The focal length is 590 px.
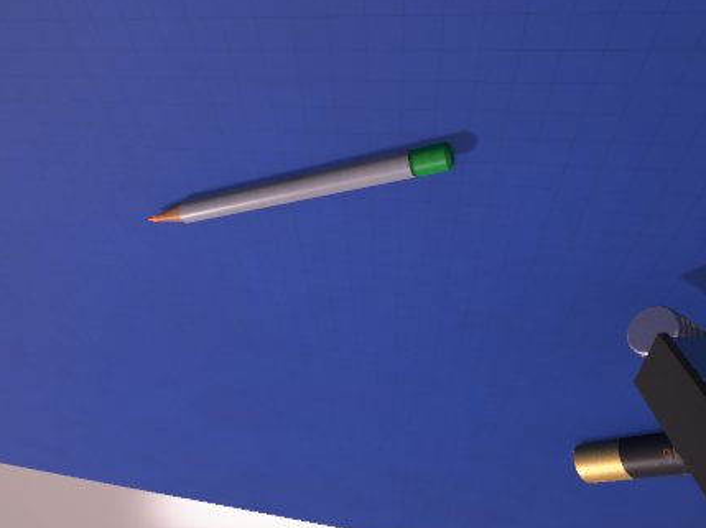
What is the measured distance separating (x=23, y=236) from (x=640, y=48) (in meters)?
0.216

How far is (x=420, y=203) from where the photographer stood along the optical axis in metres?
0.177

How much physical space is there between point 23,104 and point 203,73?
2.41 inches

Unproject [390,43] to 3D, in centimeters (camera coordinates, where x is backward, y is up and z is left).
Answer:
(-13.6, 5.0, -0.8)

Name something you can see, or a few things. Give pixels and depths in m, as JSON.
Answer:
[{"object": "pen", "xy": [316, 183], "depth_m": 0.167}, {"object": "battery", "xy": [629, 458], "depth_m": 0.275}]

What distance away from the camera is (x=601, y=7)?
0.125 metres

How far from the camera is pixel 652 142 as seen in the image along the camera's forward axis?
5.90 inches

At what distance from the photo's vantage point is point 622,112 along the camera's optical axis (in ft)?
0.472

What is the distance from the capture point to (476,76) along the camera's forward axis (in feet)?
0.461

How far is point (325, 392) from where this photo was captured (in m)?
0.302

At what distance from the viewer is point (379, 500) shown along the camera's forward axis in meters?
0.456

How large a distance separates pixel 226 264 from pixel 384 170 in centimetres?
8.6

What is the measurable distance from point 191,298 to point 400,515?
32.3 centimetres

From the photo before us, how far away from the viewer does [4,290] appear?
10.45 inches

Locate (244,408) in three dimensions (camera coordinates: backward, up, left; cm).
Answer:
(-34.2, -8.6, 6.5)
